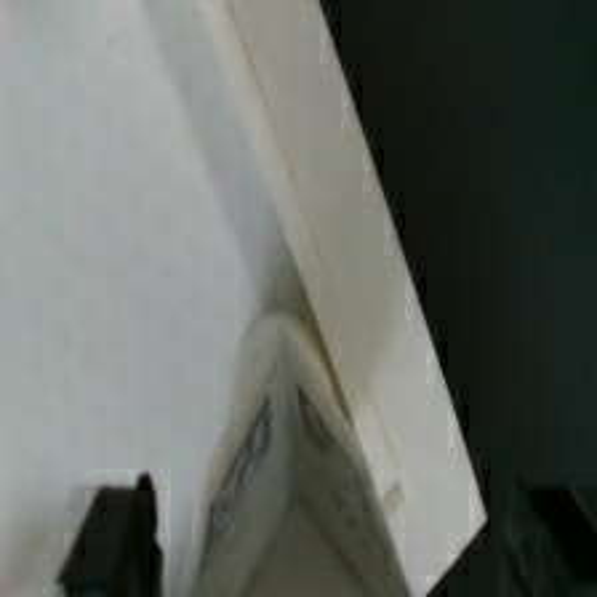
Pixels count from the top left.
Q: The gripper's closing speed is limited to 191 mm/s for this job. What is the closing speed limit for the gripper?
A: 191 mm/s
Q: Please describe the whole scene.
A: A broad white surface with a pale raised edge running diagonally fills much of the view, and the area beyond it on the right is very dark. A pale, wedge-shaped object with dark markings on its sides reaches up from the bottom. Dark shapes, probably gripper fingertips, show at the lower left and lower right.
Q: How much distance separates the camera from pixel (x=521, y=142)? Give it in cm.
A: 14.8 cm
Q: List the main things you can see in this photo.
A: White surface, pale raised edge, pale wedge-shaped object, dark background, black gripper tips
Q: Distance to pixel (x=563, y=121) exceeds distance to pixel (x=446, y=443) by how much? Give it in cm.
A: 2.2 cm
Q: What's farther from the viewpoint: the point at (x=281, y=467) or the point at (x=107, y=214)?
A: The point at (x=107, y=214)
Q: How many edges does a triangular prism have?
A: Nine edges
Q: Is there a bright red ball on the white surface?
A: No, there is no red ball on the white surface.
